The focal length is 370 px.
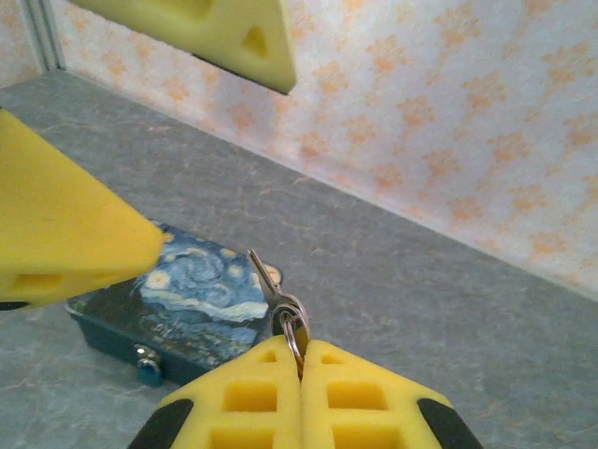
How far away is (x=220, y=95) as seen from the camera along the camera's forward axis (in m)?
0.665

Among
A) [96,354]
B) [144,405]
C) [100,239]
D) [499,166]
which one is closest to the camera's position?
[100,239]

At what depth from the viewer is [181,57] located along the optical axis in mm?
647

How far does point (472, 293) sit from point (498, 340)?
0.074 meters

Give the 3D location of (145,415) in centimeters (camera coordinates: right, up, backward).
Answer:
(-14.9, -18.4, -34.3)

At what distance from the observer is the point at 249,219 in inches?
21.53

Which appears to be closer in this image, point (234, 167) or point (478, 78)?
point (478, 78)

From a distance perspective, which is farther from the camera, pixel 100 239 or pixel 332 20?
pixel 332 20

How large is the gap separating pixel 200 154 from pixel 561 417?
2.060 ft

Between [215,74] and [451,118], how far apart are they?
40.4 centimetres

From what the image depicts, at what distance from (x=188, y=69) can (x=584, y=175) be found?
0.662 meters

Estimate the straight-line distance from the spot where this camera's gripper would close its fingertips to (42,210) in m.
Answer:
0.079

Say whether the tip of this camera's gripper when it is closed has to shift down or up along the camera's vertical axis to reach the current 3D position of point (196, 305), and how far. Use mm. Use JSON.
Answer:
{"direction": "down", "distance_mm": 45}

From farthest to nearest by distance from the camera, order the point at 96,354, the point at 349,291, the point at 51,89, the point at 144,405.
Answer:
1. the point at 51,89
2. the point at 349,291
3. the point at 96,354
4. the point at 144,405

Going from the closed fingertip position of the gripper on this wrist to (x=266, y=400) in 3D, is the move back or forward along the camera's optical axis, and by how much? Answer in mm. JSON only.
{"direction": "back", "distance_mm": 20}

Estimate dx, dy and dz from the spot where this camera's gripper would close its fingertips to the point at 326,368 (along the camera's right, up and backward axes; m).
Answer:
(0.005, 0.005, 0.018)

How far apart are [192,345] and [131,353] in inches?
2.77

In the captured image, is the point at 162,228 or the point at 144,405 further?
the point at 162,228

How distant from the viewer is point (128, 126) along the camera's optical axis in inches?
25.30

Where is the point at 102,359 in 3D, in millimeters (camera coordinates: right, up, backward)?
(-204, -141, -369)

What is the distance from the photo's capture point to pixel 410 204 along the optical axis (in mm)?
650

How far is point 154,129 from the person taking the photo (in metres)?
0.652

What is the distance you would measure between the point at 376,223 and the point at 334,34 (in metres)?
0.295

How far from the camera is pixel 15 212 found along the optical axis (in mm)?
91

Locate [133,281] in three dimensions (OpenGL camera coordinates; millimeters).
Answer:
(-166, -58, -355)

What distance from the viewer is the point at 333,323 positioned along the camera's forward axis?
454mm

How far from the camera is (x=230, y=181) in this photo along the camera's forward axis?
597 mm
